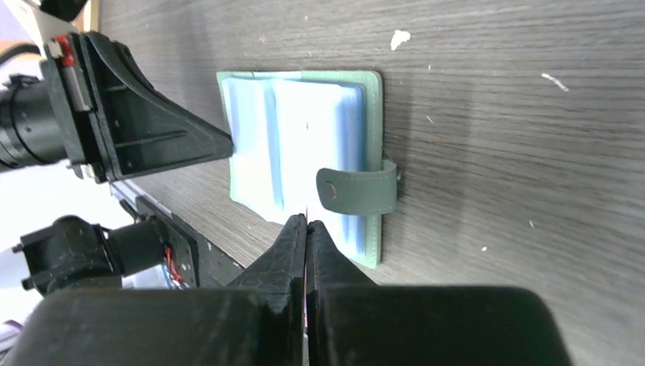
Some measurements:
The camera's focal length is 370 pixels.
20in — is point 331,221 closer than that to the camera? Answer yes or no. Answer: yes
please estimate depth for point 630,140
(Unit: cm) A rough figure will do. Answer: about 11cm
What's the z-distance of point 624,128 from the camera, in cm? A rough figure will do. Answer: about 11cm
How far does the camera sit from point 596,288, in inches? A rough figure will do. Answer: about 5in
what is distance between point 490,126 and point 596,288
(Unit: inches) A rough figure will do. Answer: about 3in
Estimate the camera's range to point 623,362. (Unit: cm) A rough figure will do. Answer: about 13cm
